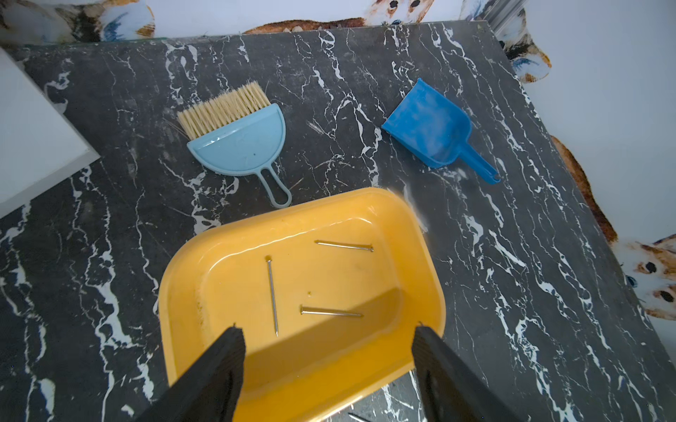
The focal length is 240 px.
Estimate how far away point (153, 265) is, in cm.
23.6
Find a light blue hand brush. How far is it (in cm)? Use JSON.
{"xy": [238, 143], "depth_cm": 28.2}
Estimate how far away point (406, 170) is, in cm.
33.7
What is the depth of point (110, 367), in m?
0.209
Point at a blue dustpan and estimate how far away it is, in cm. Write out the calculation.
Pixel: (432, 127)
Opposite edges: (400, 103), (499, 180)
Size in the image = √((499 − 400)² + (180 − 103)²) = 125 px
Physical size ≈ 18.2 cm
Distance = focal length × physical size ÷ size in the image = 240 × 18.2 ÷ 125 = 34.9 cm
